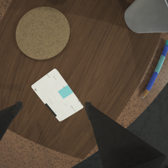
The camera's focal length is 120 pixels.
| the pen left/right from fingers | 8 in to the right. |
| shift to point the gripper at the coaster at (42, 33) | 1 in to the left, 4 in up. |
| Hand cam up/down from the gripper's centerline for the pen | Up. |
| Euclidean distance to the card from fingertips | 2 in. |
